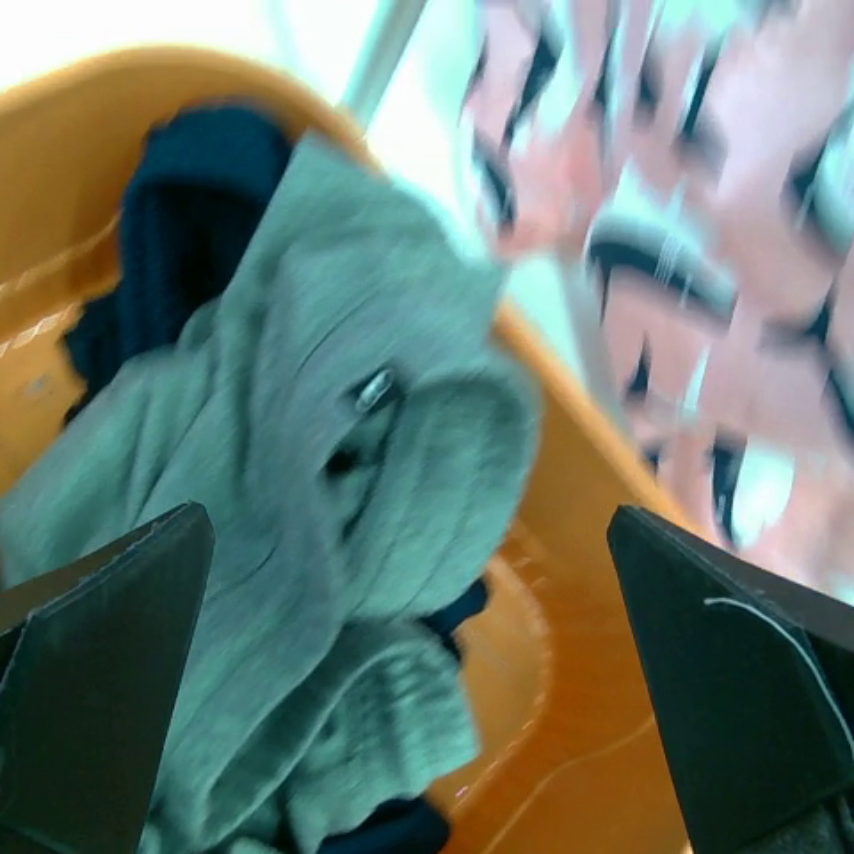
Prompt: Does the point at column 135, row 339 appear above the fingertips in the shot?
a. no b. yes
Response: b

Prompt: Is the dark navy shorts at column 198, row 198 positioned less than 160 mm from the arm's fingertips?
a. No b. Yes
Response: a

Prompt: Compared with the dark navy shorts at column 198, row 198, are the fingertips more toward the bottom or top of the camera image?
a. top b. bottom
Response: b

